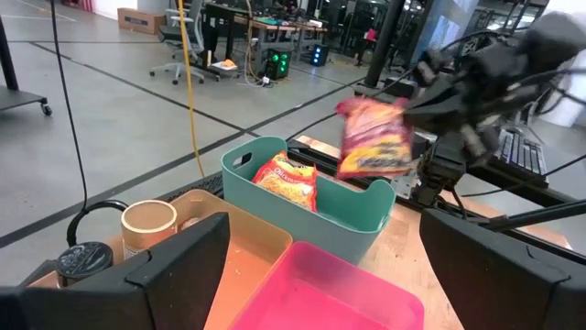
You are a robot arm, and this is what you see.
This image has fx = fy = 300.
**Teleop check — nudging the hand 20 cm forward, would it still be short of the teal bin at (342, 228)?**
Yep.

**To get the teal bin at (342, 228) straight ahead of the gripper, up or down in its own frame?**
In gripper coordinates, pointing straight at the teal bin at (342, 228) requires the gripper to move down.

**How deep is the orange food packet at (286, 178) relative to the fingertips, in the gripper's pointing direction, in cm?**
Approx. 39.9 cm.

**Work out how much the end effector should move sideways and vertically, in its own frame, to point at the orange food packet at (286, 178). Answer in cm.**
Go 2.8 cm to the left and 14.4 cm down.

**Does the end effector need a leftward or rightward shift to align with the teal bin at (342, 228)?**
Hmm, right.

